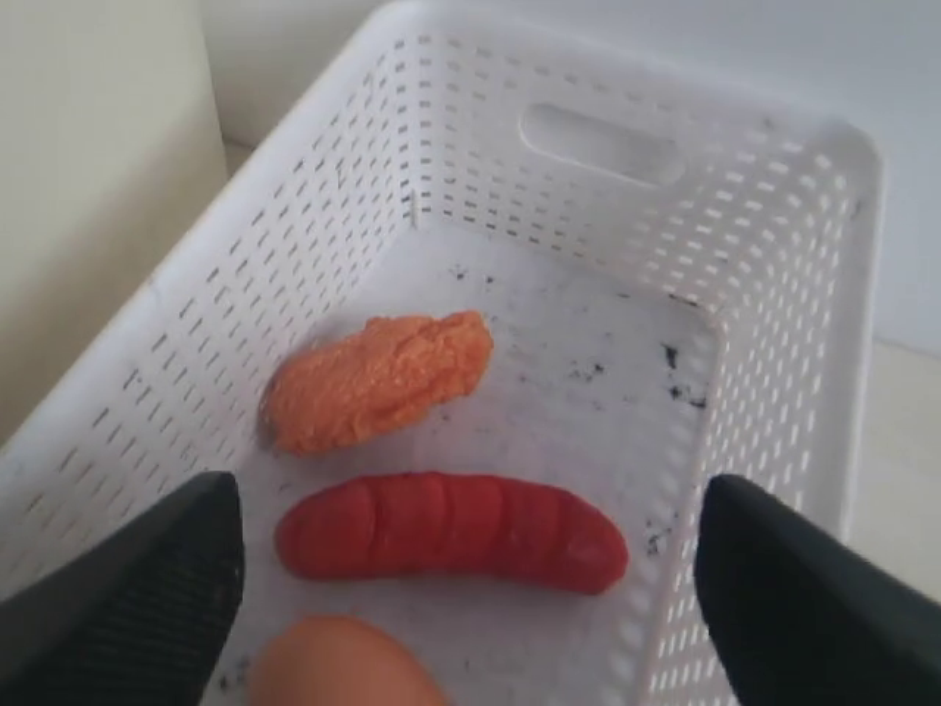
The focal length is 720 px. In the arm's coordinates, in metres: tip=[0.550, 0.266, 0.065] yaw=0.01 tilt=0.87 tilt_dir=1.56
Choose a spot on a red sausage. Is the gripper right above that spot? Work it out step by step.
Red sausage: pixel (449, 531)
Going straight down, the gripper lands at: (456, 611)
Gap right in the picture ≈ -0.003 m
Gap up in the picture ≈ 0.015 m
Picture right, in the arm's axes = (cos(yaw), sin(yaw)) = (cos(0.01), sin(0.01)) = (1.000, 0.010)
Picture up, in the arm's axes = (-sin(yaw), cos(yaw)) = (-0.010, 1.000)
Move = gap right · picture right + gap up · picture up = -0.003 · (1.000, 0.010) + 0.015 · (-0.010, 1.000) = (-0.003, 0.015) m
Goal = tip + move = (0.550, 0.266) + (-0.003, 0.015) = (0.547, 0.281) m
Distance to move = √((-0.003)² + 0.015²) = 0.015 m
Lined up (within 0.02 m)? 0.015 < 0.02, so yes
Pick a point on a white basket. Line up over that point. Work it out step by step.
White basket: pixel (765, 294)
Going straight down, the gripper lands at: (456, 611)
Gap right in the picture ≈ 0.095 m
Gap up in the picture ≈ 0.091 m
Picture right, in the arm's axes = (cos(yaw), sin(yaw)) = (cos(0.01), sin(0.01)) = (1.000, 0.010)
Picture up, in the arm's axes = (-sin(yaw), cos(yaw)) = (-0.010, 1.000)
Move = gap right · picture right + gap up · picture up = 0.095 · (1.000, 0.010) + 0.091 · (-0.010, 1.000) = (0.094, 0.092) m
Goal = tip + move = (0.550, 0.266) + (0.094, 0.092) = (0.644, 0.358) m
Distance to move = √(0.094² + 0.092²) = 0.132 m
Lined up already (within 0.02 m)? 0.132 ≥ 0.02, so no
